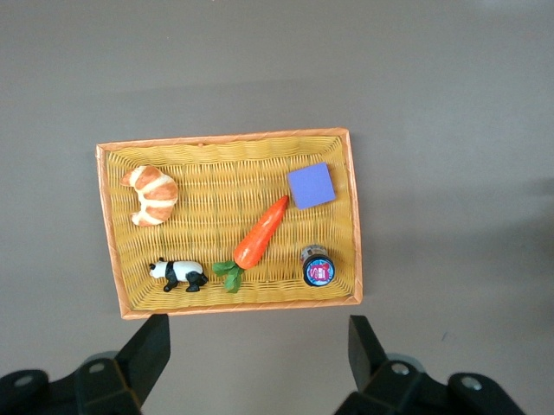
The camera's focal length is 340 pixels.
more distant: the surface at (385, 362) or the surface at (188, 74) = surface at (188, 74)
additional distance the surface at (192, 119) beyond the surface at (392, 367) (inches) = 18
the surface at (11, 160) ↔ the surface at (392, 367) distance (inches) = 28
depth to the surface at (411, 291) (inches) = 24
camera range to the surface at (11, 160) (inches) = 23
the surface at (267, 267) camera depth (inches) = 23
